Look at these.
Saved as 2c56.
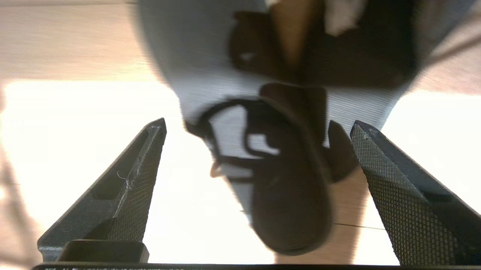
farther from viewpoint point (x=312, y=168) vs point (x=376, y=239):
point (x=376, y=239)
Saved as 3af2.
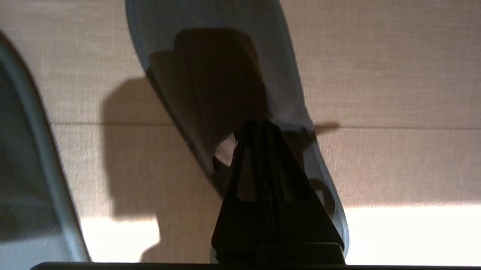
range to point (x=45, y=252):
17 cm
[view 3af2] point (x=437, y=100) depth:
23 cm
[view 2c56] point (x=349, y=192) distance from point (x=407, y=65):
11 cm
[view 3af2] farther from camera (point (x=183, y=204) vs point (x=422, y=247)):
point (x=422, y=247)
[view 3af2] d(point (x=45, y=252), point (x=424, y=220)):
33 cm
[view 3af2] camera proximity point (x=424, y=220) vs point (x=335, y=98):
point (x=335, y=98)
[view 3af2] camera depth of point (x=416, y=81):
22 cm
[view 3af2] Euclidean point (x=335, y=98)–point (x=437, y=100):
11 cm
